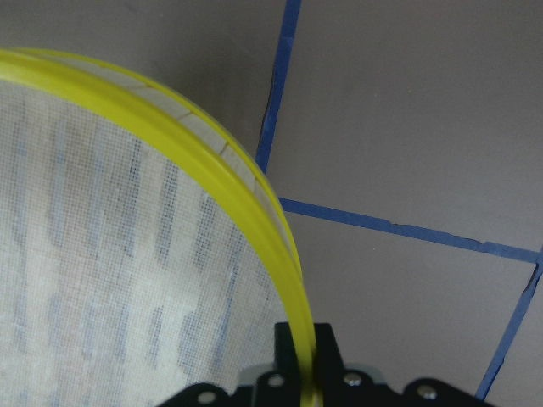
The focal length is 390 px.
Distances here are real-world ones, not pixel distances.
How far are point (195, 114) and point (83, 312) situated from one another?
0.330 feet

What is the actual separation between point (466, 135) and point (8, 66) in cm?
27.7

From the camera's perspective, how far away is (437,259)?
1.032 feet

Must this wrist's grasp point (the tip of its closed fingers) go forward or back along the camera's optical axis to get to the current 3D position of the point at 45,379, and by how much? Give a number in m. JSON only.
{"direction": "forward", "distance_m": 0.021}

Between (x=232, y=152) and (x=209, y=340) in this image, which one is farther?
(x=209, y=340)

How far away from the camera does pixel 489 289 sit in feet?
1.054

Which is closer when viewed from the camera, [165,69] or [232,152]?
[232,152]

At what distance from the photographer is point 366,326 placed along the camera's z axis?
1.100ft

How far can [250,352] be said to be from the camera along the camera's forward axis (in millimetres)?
170

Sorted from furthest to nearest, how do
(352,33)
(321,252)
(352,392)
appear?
(321,252)
(352,33)
(352,392)

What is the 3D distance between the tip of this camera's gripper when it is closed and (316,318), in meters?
0.181

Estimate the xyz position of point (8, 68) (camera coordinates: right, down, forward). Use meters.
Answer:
(-0.072, -0.036, 0.105)

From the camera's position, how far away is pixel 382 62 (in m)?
0.272

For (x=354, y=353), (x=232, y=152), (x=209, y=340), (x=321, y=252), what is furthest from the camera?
(x=354, y=353)

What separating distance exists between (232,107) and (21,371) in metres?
0.200

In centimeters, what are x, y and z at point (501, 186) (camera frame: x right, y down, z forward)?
(17.0, -1.1, 29.6)

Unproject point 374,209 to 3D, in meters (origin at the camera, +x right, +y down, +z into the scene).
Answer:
(0.076, 0.006, 0.304)

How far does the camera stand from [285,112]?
0.933ft

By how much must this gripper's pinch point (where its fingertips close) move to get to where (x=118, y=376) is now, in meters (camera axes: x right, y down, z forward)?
(-0.084, 0.021, 0.021)

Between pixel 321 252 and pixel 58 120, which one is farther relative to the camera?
pixel 321 252

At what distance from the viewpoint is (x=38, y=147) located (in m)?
0.142

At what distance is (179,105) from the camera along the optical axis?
5.31 inches

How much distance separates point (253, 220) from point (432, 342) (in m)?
0.289

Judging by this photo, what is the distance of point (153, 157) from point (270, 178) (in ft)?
0.529

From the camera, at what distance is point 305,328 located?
0.415 feet

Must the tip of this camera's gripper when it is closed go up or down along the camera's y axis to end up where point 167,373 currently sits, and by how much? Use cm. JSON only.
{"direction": "down", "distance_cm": 1.9}

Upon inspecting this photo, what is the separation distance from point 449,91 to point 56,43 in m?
0.279
